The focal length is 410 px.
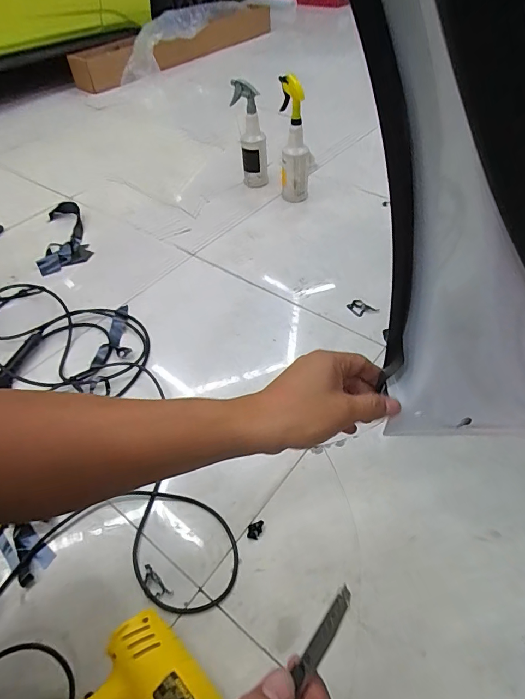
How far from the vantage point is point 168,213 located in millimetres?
1369

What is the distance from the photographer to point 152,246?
1268 millimetres

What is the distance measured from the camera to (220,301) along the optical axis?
41.43 inches

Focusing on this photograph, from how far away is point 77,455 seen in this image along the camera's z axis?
0.293 m

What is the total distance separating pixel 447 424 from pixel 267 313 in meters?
0.674

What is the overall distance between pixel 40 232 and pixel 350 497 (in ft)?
4.230

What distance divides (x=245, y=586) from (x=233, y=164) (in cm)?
136.1

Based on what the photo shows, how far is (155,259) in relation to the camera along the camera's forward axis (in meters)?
1.230

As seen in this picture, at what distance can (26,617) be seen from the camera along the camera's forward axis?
615 mm

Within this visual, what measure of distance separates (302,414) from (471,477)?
0.544 metres

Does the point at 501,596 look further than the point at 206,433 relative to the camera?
Yes

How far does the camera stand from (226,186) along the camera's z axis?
145.9 cm

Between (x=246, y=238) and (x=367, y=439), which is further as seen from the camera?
(x=246, y=238)

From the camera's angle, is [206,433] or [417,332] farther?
[417,332]

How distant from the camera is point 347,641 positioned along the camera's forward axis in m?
0.554

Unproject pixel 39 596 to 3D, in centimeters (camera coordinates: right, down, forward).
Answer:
(-34.1, 37.8, 63.2)

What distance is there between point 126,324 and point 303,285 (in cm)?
45.7

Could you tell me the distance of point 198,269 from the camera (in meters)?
1.151

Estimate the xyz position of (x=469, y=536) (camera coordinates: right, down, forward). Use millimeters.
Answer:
(327, 296, 654)

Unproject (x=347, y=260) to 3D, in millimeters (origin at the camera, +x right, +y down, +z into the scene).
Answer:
(226, -237, 1097)

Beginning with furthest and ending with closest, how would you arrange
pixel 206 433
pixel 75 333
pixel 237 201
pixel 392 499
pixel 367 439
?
pixel 237 201
pixel 75 333
pixel 367 439
pixel 392 499
pixel 206 433

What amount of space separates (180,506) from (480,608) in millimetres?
474

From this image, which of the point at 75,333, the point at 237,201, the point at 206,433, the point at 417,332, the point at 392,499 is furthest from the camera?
the point at 237,201
